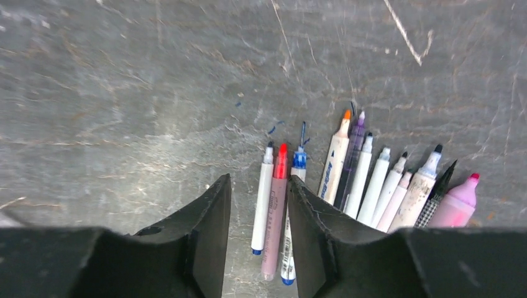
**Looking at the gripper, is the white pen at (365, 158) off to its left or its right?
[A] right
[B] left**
[A] right

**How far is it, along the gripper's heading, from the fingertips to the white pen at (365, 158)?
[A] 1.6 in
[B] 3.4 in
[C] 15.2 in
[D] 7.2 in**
[A] 1.6 in

